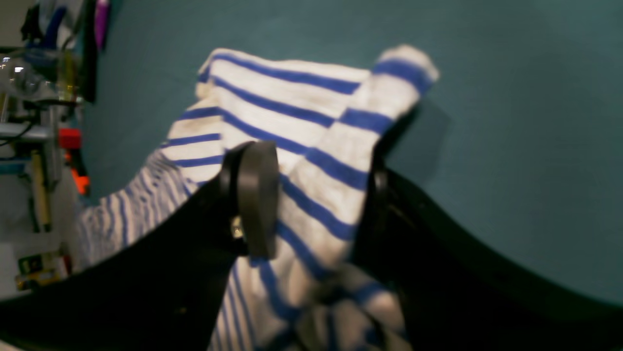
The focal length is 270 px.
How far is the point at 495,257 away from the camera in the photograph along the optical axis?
0.057m

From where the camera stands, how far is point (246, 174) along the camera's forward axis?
86mm

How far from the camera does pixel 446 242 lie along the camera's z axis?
0.062 metres

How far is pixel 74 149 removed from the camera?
527 millimetres

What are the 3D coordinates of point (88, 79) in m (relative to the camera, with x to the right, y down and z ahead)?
(-0.366, -0.158, 0.432)

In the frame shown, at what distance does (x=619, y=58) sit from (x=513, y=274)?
62 mm

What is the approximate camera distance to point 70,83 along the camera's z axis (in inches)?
19.27

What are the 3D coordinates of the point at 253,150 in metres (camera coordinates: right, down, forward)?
(-0.020, -0.009, 0.091)

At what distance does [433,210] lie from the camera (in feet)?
0.241

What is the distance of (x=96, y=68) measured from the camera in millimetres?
424

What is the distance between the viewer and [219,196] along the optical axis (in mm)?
84

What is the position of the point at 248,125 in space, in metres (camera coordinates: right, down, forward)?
(-0.037, -0.030, 0.156)

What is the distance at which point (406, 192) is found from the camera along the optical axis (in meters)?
0.080
